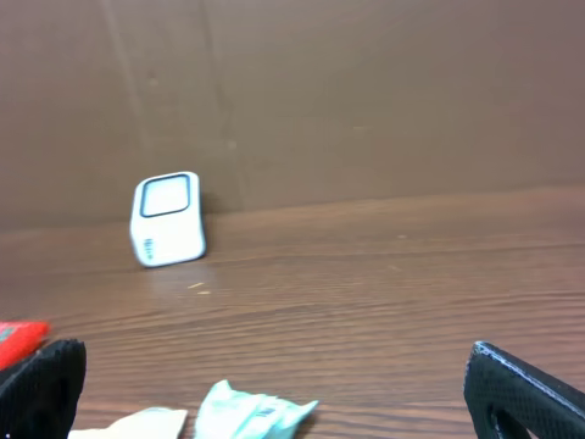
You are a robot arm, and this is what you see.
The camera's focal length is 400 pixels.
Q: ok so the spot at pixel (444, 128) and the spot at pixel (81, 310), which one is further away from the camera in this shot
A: The spot at pixel (444, 128).
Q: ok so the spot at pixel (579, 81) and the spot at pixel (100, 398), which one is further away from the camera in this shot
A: The spot at pixel (579, 81).
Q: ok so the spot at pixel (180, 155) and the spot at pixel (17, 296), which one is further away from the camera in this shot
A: The spot at pixel (180, 155).
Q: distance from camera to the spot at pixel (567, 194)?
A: 0.556m.
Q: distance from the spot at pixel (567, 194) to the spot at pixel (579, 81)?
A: 0.149m.
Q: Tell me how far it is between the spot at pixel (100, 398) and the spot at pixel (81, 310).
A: 0.157m.
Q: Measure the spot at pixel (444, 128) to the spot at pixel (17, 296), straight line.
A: 0.628m.
